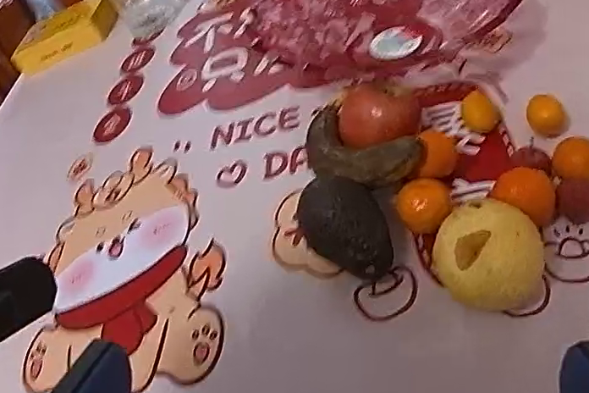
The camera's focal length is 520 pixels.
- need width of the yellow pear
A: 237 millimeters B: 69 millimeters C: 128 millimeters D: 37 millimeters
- B
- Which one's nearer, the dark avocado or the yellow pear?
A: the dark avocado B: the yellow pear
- B
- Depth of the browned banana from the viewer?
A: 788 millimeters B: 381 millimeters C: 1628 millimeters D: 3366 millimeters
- B
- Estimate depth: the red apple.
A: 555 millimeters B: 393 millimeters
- B
